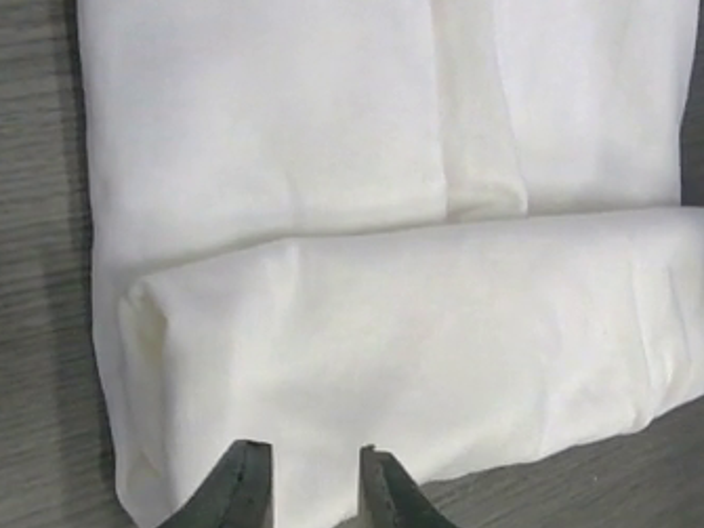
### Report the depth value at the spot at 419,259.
231 millimetres

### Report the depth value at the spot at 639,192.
286 millimetres

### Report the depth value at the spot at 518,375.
251 millimetres

